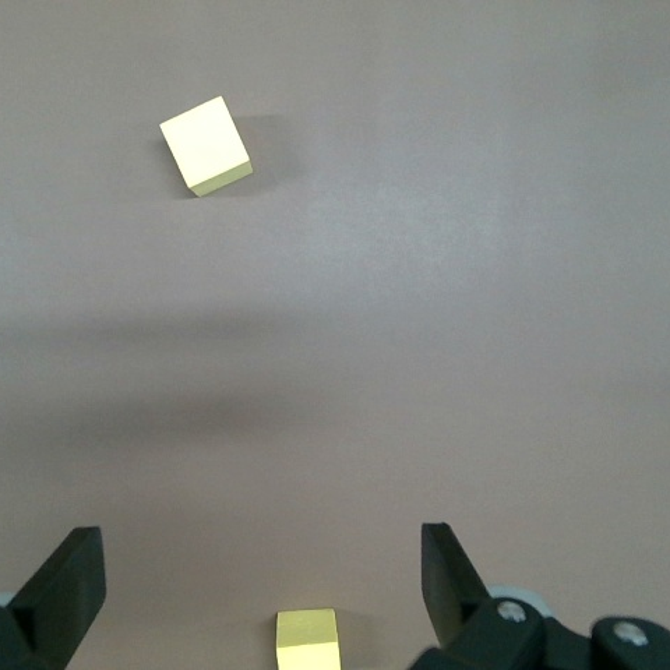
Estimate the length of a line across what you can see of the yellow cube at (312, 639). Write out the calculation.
True span ~ 6.4 cm
Opposite edges: (275, 639), (338, 639)
Span in pixels = 338 - 275 = 63 px
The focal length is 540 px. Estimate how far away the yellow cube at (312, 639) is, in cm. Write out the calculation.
Depth = focal length * true span / span in pixels = 540 * 6.4 / 63 = 54.9 cm
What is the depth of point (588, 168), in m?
0.537
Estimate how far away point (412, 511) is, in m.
0.579
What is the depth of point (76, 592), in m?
0.131
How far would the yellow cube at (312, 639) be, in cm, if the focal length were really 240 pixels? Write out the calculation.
Depth = focal length * true span / span in pixels = 240 * 6.4 / 63 = 24.4 cm
